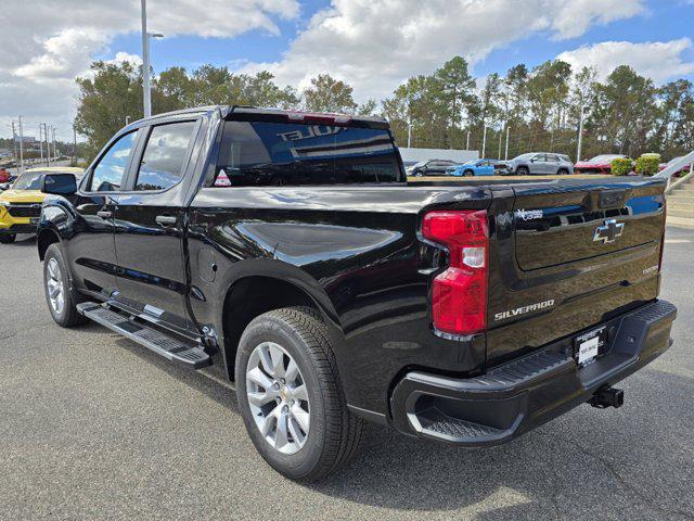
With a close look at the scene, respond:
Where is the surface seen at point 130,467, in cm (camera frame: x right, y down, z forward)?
(-114, 109, 297)

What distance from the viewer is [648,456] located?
3098 millimetres

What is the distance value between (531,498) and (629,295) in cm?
117

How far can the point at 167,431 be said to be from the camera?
11.1ft

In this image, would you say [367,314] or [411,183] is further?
[411,183]

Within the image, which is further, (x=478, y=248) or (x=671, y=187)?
(x=671, y=187)

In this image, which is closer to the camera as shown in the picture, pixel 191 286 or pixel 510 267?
pixel 510 267

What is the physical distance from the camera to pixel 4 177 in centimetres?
4475

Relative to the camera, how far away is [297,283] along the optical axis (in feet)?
8.75

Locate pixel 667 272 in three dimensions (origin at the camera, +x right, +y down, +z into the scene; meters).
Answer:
(4.87, 0.19, 8.55)

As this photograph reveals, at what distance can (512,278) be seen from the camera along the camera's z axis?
2.25 metres

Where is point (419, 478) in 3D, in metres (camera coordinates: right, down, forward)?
(0.37, 1.11, 2.88)

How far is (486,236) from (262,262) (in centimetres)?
118

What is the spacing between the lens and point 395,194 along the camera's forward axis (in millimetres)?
2328

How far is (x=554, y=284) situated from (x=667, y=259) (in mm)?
8739

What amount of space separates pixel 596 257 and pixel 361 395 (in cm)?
128

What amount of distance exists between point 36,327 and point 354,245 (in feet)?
14.9

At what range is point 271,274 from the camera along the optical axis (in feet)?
9.19

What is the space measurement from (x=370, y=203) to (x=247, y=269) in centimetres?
86

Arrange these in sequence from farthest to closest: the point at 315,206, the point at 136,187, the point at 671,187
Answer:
the point at 671,187, the point at 136,187, the point at 315,206

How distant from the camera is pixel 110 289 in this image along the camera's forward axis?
448cm

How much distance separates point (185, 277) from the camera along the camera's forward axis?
347 centimetres

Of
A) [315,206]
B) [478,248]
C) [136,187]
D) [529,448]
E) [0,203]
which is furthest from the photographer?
[0,203]
